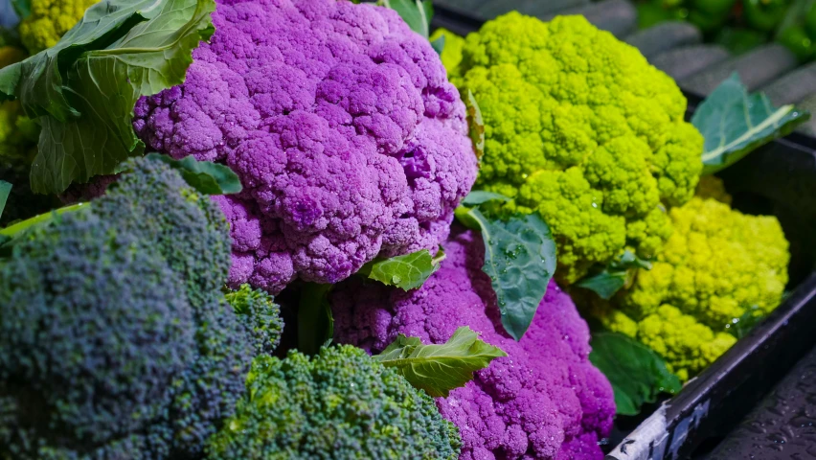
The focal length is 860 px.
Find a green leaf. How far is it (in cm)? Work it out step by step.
Location: (517, 264)
Endpoints: (511, 216), (520, 338)
Size in the image = sqrt((520 - 511)**2 + (338 - 216)**2) = 122 px
True size ~ 6.8 cm
Distance = focal length * true size / size in the image = 860 * 6.8 / 122 = 47.9 cm
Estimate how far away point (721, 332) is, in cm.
56.3
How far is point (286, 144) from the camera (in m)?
0.407
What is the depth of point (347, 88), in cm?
43.0
